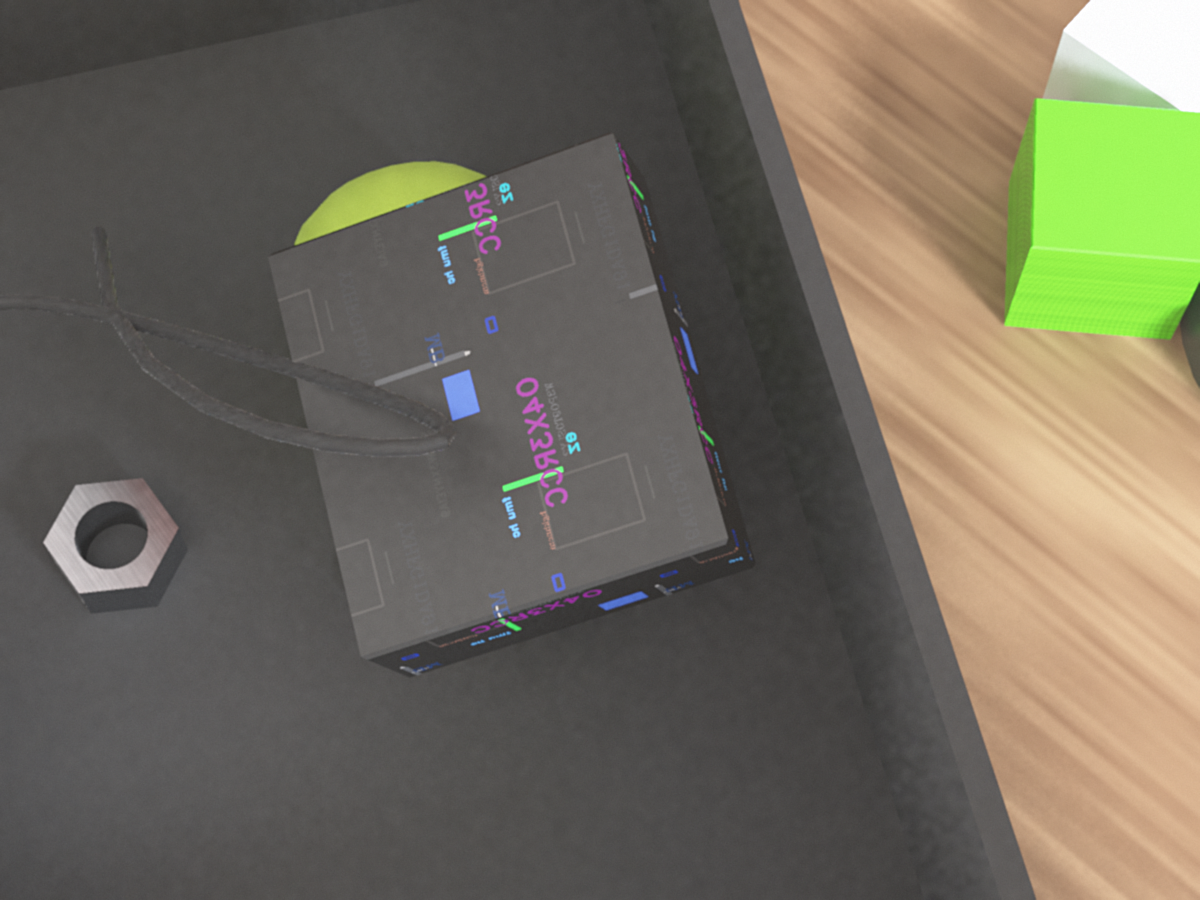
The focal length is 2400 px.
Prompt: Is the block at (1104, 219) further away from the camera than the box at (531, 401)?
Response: Yes.

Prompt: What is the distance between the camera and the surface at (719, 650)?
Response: About 53.1 cm.

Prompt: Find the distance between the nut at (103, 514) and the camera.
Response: About 53.6 cm.

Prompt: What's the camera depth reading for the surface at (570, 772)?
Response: About 52.0 cm.

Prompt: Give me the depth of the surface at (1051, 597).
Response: About 53.9 cm.

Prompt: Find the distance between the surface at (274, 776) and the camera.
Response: About 52.0 cm.

